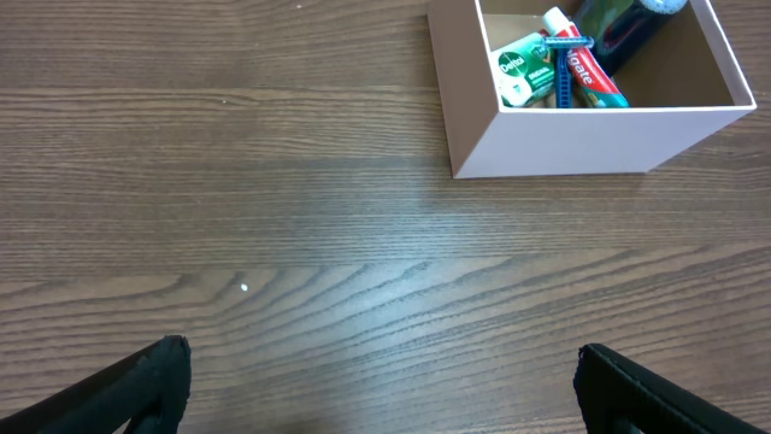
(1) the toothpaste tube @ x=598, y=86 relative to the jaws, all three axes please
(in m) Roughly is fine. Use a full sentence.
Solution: The three-part move needed to put the fingertips on the toothpaste tube @ x=598, y=86 is 0.19 meters right, 0.03 meters up and 0.29 meters forward.
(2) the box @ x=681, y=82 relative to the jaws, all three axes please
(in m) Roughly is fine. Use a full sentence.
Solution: The three-part move needed to put the fingertips on the box is 0.24 meters right, 0.03 meters up and 0.26 meters forward.
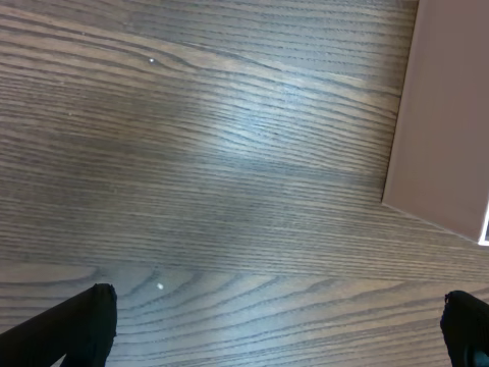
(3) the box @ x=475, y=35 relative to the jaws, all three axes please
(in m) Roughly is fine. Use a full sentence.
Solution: The three-part move needed to put the fingertips on the box is 0.12 meters right, 0.07 meters up and 0.15 meters forward.
